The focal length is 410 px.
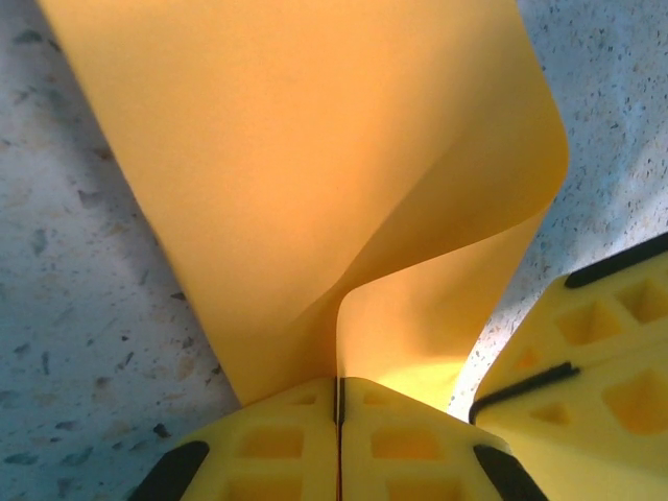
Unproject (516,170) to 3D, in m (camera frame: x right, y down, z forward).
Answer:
(0.051, -0.022, 0.113)

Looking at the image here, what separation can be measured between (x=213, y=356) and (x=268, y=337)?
0.01 m

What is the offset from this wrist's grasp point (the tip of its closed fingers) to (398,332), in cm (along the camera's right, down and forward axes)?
(1.5, -1.4, 0.7)

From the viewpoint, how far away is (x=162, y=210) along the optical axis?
0.07m

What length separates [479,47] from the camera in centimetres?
9.7

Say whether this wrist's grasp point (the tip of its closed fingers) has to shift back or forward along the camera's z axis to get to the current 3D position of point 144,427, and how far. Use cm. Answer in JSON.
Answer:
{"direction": "back", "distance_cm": 2.1}

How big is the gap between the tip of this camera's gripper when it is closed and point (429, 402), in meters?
0.03

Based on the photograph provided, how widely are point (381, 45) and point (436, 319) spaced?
6.7 cm

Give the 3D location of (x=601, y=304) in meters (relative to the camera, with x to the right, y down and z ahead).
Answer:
(0.057, 0.011, 0.085)

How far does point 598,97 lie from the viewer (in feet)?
0.44

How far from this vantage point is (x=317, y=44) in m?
0.07

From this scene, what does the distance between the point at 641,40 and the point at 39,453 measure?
205 mm

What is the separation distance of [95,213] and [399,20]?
68 millimetres

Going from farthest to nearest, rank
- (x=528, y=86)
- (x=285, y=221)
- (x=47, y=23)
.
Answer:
(x=528, y=86) > (x=285, y=221) > (x=47, y=23)

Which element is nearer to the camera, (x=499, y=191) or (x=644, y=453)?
(x=644, y=453)

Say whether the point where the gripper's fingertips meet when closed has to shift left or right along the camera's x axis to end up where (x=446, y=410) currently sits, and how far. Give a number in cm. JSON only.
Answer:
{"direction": "right", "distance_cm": 3.2}

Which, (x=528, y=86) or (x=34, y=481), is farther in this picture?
(x=528, y=86)

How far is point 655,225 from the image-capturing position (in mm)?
184

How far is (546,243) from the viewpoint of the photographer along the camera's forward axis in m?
0.14

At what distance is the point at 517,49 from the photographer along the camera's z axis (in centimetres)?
10.5

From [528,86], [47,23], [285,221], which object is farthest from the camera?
[528,86]

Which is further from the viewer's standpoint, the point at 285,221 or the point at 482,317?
the point at 482,317

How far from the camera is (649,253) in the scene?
0.291 feet

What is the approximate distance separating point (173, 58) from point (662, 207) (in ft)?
0.70

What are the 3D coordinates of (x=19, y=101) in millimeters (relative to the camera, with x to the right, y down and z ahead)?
(-42, -20, 54)

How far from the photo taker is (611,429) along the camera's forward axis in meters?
0.07

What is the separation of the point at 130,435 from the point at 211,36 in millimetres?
69
